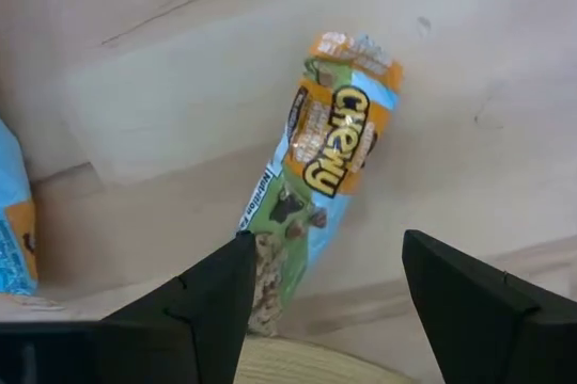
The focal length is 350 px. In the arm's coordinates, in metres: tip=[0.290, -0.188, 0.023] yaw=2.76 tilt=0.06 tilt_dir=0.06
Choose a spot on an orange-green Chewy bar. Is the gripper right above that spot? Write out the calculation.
Orange-green Chewy bar: pixel (323, 171)
Where the gripper would land: (336, 236)
Offset right in the image ~ -0.006 m
Offset up in the image ~ 0.022 m
Image right, in the arm's axes = (cos(yaw), sin(yaw)) = (cos(2.76), sin(2.76)) = (-0.928, 0.372)
Image up, in the arm's axes = (-sin(yaw), cos(yaw)) = (-0.372, -0.928)
Move = offset right * image right + offset up * image up = -0.006 * (-0.928, 0.372) + 0.022 * (-0.372, -0.928) = (-0.003, -0.023) m
New position = tip + move = (0.290, -0.188) + (-0.003, -0.023) = (0.287, -0.211) m
Length of the move = sqrt((-0.003)**2 + (-0.023)**2) = 0.023 m
Lined up (within 0.02 m)? 0.023 >= 0.02, so no
